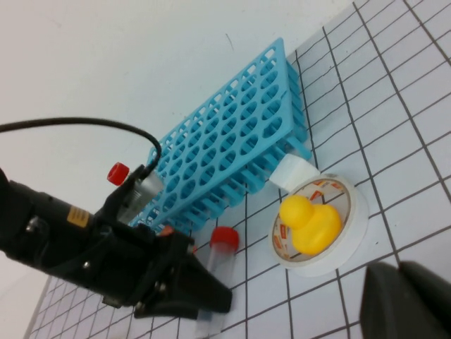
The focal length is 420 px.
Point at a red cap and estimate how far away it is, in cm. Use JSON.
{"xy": [120, 171], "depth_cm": 51.5}
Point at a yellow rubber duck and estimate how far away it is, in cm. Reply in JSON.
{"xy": [315, 224], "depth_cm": 33.6}
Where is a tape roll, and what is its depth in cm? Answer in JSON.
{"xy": [331, 188], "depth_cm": 37.0}
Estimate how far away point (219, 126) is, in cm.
51.1
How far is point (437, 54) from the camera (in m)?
0.386
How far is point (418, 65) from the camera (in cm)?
39.6
